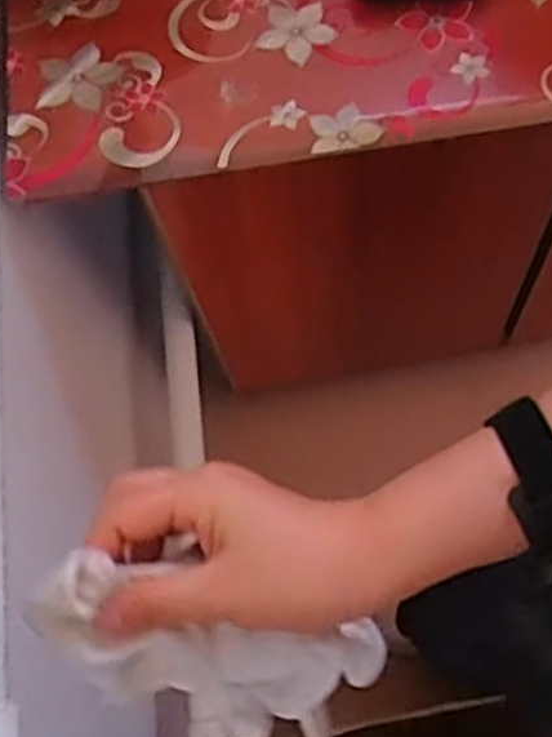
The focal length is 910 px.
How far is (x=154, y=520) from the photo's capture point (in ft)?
1.286

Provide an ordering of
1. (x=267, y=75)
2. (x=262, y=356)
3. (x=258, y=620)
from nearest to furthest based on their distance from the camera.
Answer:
(x=258, y=620) → (x=267, y=75) → (x=262, y=356)

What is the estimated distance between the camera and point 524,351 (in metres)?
1.316

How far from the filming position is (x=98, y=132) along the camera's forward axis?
26.30 inches

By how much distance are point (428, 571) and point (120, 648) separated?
126 millimetres

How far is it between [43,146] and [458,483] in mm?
435

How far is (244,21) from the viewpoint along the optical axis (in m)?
0.692

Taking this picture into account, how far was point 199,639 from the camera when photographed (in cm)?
39.4

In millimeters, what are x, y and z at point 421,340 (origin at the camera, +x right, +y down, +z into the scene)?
(205, -41, 1277)

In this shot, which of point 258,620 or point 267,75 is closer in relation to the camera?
point 258,620

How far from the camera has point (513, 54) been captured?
25.83 inches

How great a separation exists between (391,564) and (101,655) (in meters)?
0.119

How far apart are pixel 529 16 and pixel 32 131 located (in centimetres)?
38.6

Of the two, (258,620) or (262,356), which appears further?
(262,356)

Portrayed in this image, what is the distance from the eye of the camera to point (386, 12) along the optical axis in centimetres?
69.8

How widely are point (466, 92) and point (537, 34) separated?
76mm

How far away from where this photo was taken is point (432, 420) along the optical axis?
55.72 inches

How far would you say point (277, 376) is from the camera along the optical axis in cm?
125.9

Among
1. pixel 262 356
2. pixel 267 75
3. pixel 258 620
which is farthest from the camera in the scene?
pixel 262 356

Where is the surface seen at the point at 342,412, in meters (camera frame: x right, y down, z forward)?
(0.101, 0.061, 1.375)

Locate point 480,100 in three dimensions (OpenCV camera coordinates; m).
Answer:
(0.155, -0.205, 0.663)

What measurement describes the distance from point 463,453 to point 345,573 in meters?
0.068

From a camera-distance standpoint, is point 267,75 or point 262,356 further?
point 262,356
